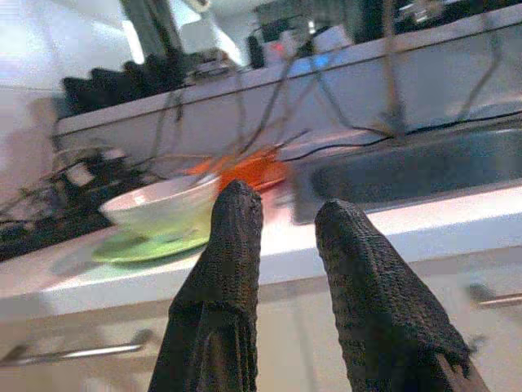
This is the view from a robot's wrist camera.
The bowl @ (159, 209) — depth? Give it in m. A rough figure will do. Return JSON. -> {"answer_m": 0.37}
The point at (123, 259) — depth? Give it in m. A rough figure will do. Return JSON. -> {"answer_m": 0.38}
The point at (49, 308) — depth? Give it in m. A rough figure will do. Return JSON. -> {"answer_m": 0.37}
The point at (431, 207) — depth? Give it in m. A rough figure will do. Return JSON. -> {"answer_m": 0.35}
